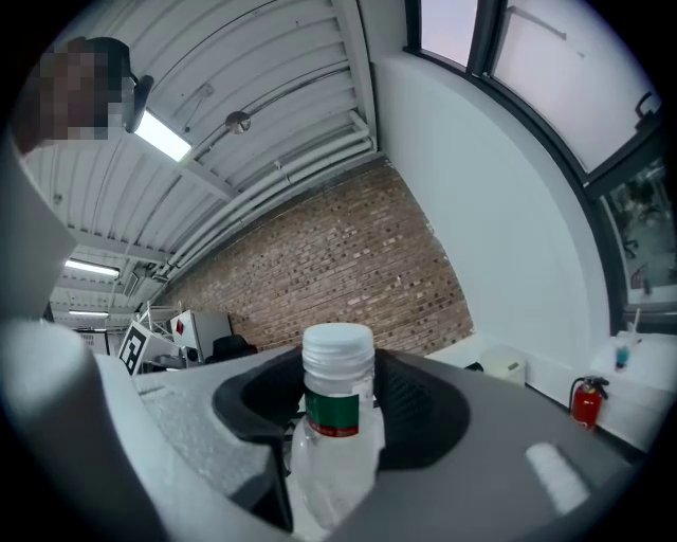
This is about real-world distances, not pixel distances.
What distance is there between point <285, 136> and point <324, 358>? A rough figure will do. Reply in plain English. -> About 2.1 meters.
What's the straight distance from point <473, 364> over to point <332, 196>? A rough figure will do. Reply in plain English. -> It comes to 2.3 meters.
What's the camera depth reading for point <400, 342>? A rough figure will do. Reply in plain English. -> 1.4 meters, roughly.
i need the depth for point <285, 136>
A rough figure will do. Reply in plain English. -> Roughly 1.4 meters.
